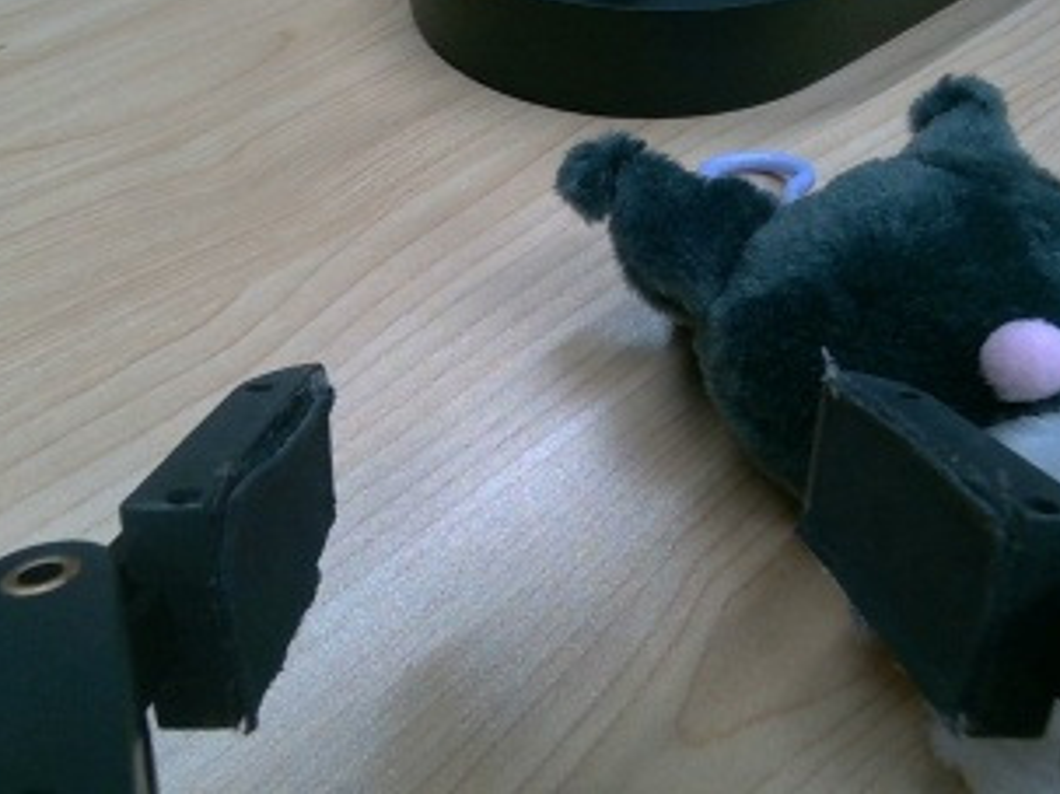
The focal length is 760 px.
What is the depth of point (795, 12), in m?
0.191
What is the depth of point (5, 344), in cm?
16.8
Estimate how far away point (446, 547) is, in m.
0.136
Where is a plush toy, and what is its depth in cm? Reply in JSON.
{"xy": [939, 274], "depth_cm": 10.7}
